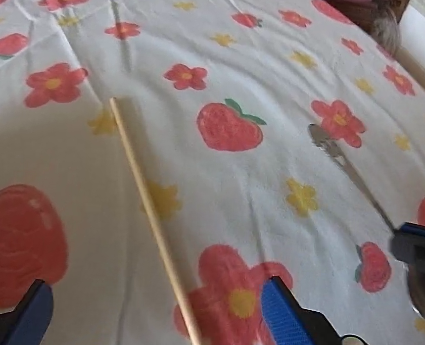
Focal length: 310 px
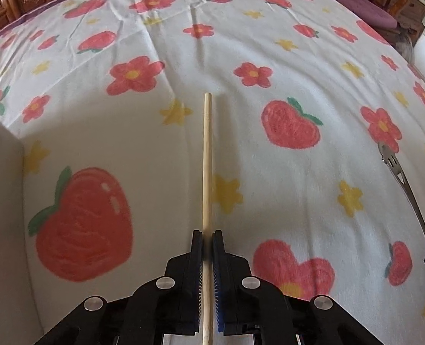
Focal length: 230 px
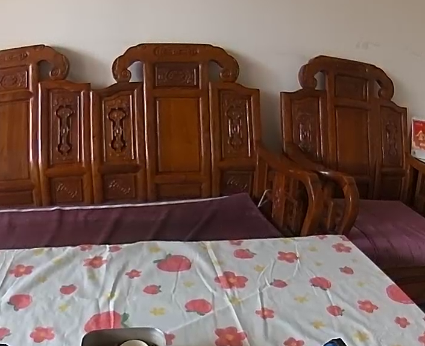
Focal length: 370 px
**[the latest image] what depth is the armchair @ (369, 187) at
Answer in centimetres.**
Roughly 165.3 cm from the viewpoint.

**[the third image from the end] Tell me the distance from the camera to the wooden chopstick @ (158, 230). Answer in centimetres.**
16.7 cm or so.

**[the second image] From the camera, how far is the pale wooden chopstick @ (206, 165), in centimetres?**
It's roughly 14.8 cm from the lens.

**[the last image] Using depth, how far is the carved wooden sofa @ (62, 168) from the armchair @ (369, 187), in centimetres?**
Around 136.7 cm.

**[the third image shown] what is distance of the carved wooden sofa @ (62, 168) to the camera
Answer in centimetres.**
It's roughly 140.9 cm from the lens.

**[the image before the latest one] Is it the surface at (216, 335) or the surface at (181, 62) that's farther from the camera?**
I think the surface at (181, 62).

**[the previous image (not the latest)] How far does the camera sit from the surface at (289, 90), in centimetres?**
18.7 cm, roughly.

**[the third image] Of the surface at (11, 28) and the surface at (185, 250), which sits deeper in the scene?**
The surface at (11, 28) is the farther one.

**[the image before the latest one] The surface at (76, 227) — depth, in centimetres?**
The camera is 12.9 cm from the surface at (76, 227).

